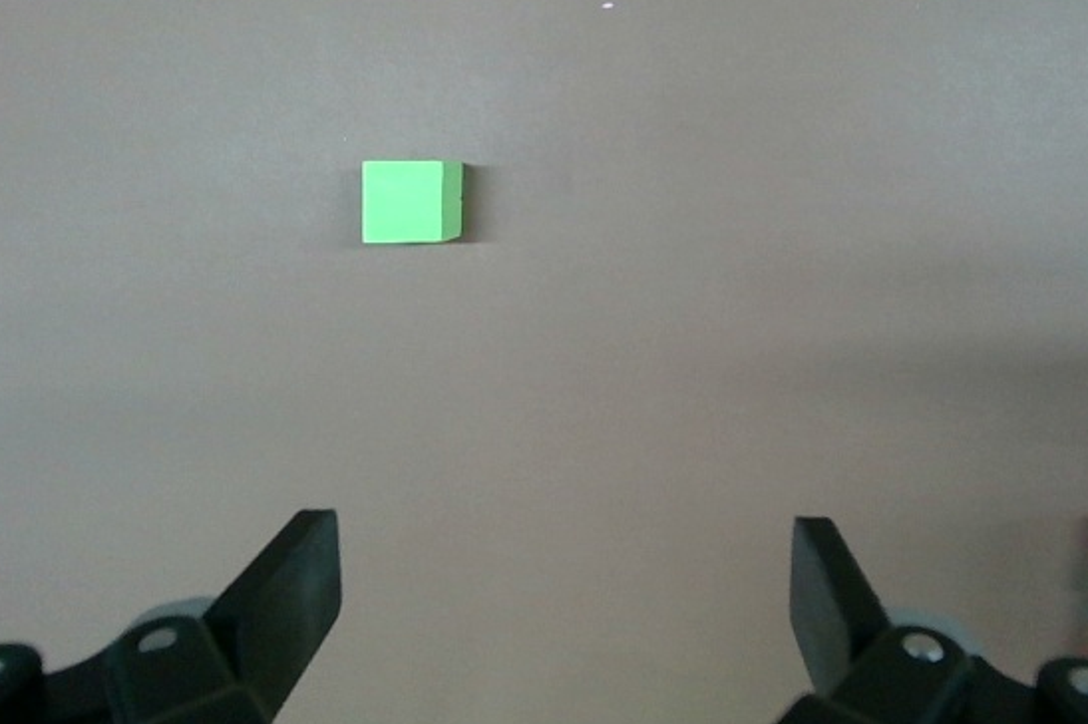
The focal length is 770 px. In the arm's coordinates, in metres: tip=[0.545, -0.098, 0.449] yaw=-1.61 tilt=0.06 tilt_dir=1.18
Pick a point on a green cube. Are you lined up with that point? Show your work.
Green cube: at (412, 197)
Spot straight below the gripper: (636, 304)
Offset right in the image ≈ -0.159 m
Offset up in the image ≈ 0.088 m
Image right, in the arm's axes = (cos(yaw), sin(yaw)) = (cos(-1.61), sin(-1.61)) = (-0.039, -0.999)
Image up, in the arm's axes = (-sin(yaw), cos(yaw)) = (0.999, -0.039)
Move = offset right * image right + offset up * image up = -0.159 * (-0.039, -0.999) + 0.088 * (0.999, -0.039) = (0.094, 0.155) m
New position = tip + move = (0.545, -0.098) + (0.094, 0.155) = (0.639, 0.057) m
Length of the move = sqrt(0.094^2 + 0.155^2) = 0.181 m
Lined up (within 0.02 m)? 0.181 >= 0.02, so no
